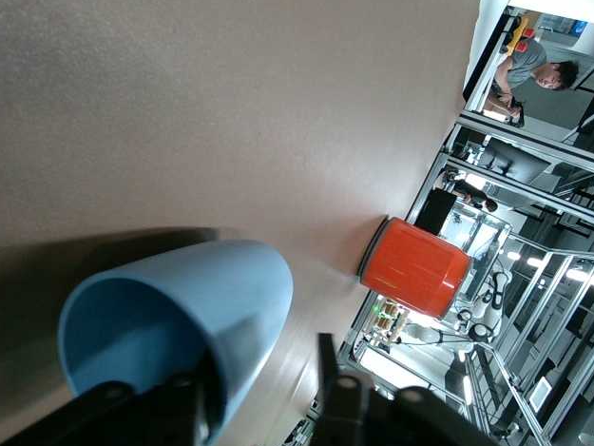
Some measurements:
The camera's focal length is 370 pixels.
Query: i need the depth for the point at (104, 229)
Result: 142 mm
Query: Would you say the point at (430, 126) lies more than 500 mm from where the camera is? Return a boolean.
Result: true
Query: Tell me by how much the point at (324, 124) is farther from the camera than the point at (145, 321).
Result: 114 mm
Query: How far away does the point at (253, 175) sit from the point where this was shot?
Result: 226 mm
Query: How far into the scene is the point at (106, 112), counting from the camera?
Result: 122 mm
Query: depth from camera for the point at (142, 251)
Result: 168 mm
